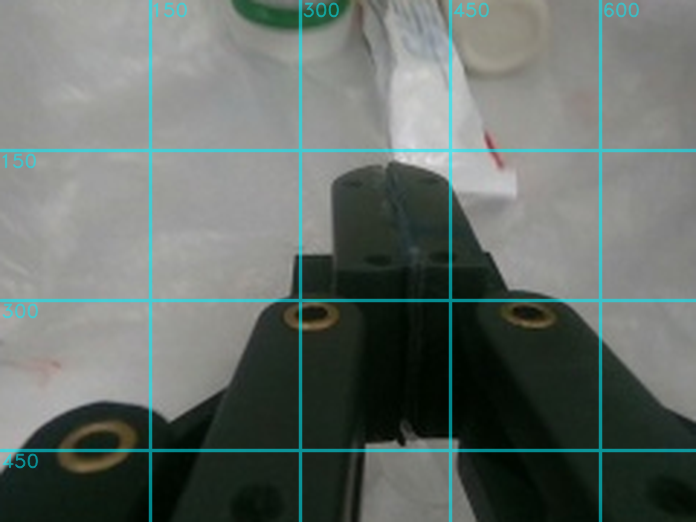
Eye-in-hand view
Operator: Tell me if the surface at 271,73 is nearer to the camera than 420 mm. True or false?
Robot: true
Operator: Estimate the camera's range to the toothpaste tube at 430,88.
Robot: approx. 181 mm
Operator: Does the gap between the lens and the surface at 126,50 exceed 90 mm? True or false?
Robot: true
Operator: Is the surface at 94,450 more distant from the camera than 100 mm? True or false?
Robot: false
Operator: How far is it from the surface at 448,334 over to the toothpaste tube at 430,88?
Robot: approx. 109 mm
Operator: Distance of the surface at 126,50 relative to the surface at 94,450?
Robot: approx. 162 mm
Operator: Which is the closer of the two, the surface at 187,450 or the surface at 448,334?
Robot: the surface at 187,450
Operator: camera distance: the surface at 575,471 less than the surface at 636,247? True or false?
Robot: true
